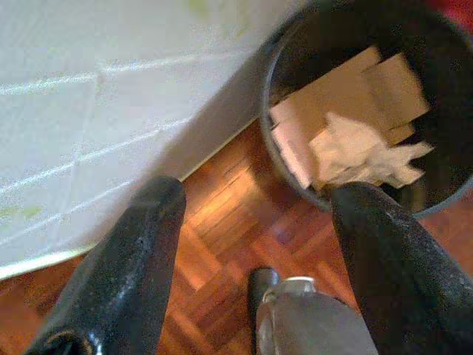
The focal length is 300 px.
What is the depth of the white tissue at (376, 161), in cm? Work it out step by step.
True size ~ 16.1 cm
Edges: (311, 141), (420, 176)
Size in the image = sqrt((420 - 311)**2 + (176 - 141)**2) = 114 px
Depth = focal length * true size / size in the image = 300 * 16.1 / 114 = 42.4 cm
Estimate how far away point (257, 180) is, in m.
0.623
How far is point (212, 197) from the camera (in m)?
0.626
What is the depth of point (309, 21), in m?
0.365
